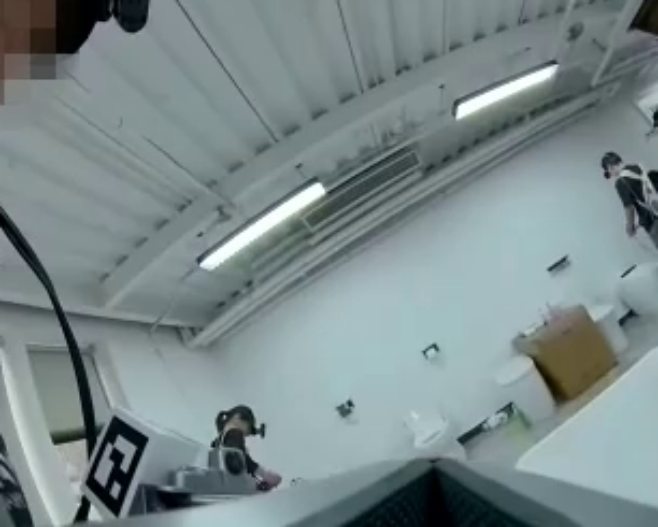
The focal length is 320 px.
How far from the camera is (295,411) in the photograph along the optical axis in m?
3.228

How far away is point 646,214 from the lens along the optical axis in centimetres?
183.1

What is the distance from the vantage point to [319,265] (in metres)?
3.399

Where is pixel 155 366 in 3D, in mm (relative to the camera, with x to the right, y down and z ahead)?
(-1622, 891, 2949)

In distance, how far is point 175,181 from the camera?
2.215 metres

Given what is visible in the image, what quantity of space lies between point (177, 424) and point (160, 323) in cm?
96.3

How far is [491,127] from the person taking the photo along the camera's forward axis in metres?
3.107

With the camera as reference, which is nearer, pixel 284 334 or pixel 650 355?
pixel 650 355

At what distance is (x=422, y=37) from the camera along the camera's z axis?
194.3 centimetres

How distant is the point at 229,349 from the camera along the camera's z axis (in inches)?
143.11

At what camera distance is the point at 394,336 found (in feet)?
10.169

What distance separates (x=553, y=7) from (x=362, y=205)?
94.31 inches

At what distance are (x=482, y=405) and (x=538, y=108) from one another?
3.304m

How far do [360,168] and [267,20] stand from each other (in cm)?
139.9

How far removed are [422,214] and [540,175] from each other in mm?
1399

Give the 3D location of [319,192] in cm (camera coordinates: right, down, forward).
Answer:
(-7.8, -50.7, 240.7)

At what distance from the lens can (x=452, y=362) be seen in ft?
9.417

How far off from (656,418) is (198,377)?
366.1 cm

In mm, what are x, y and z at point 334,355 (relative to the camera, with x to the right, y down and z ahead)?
(29, 913, 3237)

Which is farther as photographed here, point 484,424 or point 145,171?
point 484,424

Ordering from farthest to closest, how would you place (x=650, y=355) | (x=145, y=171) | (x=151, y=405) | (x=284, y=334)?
(x=284, y=334) → (x=151, y=405) → (x=145, y=171) → (x=650, y=355)

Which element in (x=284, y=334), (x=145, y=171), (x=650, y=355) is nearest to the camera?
(x=650, y=355)
